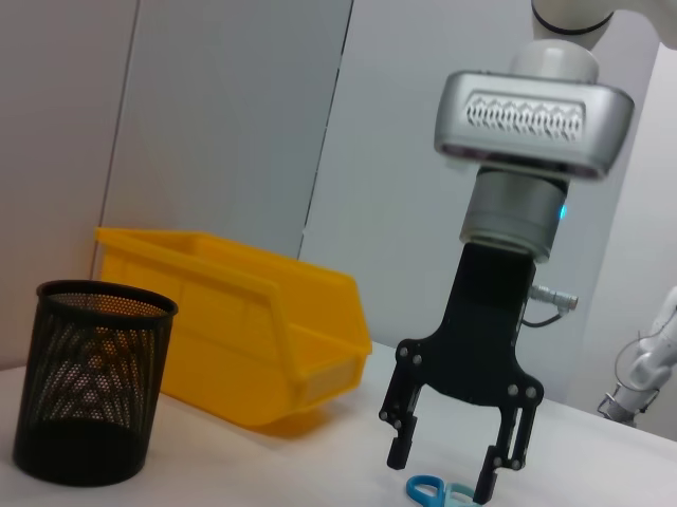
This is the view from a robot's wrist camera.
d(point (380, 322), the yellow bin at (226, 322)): 17.5 inches
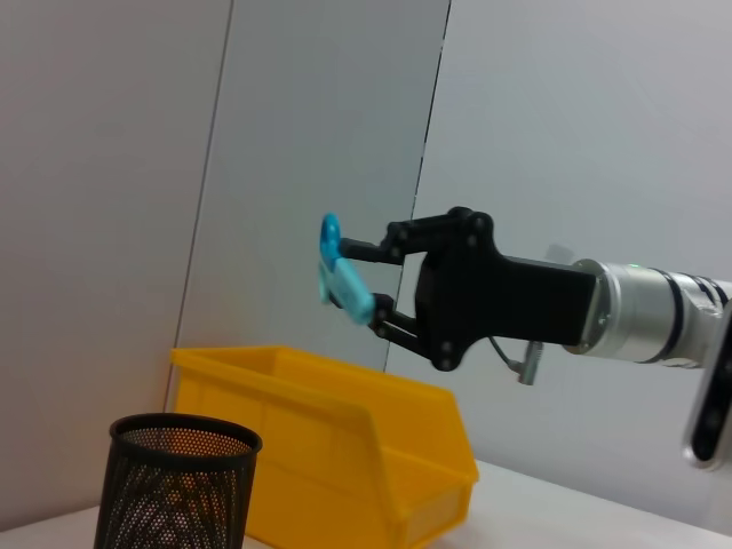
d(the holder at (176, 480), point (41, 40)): 11.1 inches
